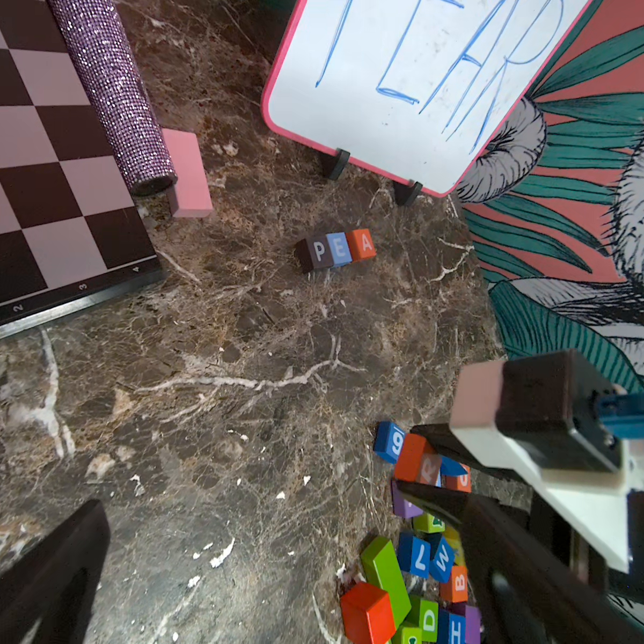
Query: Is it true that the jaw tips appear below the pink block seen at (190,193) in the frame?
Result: yes
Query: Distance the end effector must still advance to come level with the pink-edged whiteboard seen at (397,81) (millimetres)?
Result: 351 mm
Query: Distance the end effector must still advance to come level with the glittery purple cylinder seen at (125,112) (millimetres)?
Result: 198 mm
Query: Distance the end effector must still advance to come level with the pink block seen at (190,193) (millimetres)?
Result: 218 mm
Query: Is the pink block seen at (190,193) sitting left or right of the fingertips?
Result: left
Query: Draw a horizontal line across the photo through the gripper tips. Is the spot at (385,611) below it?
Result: yes
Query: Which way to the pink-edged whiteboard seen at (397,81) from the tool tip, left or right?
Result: right
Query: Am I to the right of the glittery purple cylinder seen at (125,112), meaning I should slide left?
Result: yes
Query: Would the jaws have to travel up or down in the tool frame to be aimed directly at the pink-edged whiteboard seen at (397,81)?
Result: up
